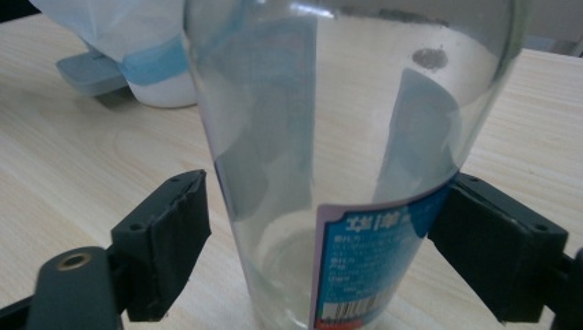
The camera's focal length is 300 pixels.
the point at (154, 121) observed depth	24.3 cm
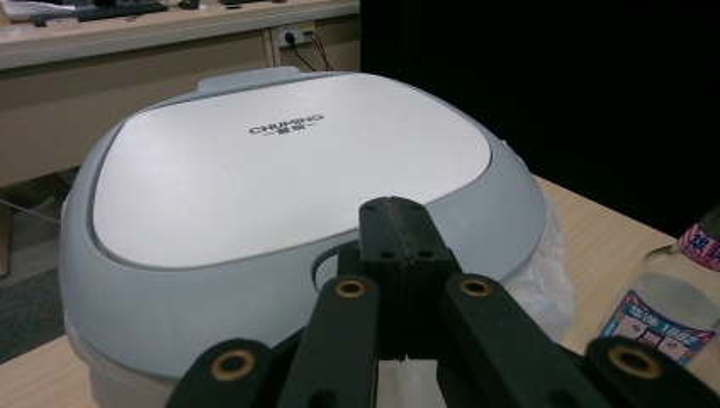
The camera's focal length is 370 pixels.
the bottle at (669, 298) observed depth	25.6 cm
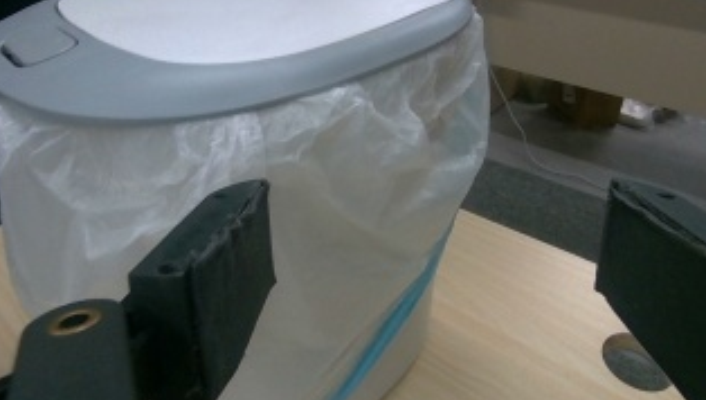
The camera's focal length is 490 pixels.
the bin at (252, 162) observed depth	15.3 cm
